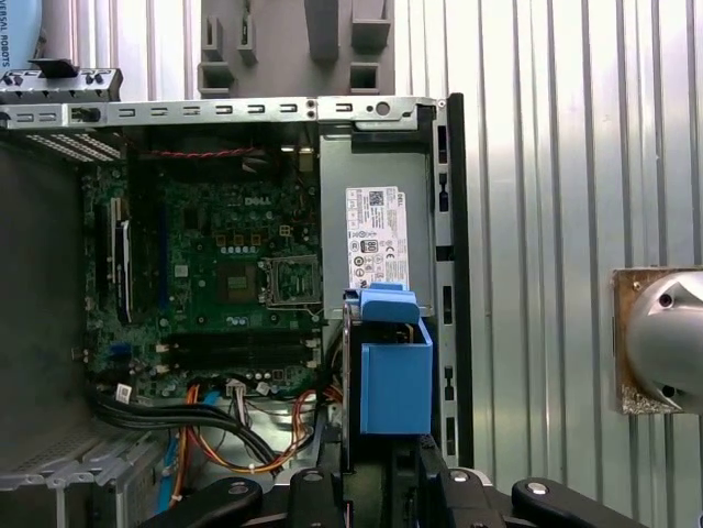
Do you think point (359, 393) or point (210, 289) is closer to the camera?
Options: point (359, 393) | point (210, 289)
point (359, 393)
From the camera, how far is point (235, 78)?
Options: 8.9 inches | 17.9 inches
17.9 inches
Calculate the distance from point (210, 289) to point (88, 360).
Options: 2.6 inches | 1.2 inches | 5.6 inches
5.6 inches
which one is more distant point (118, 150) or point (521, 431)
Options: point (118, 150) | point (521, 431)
point (521, 431)
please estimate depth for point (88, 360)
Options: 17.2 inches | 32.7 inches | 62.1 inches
17.2 inches
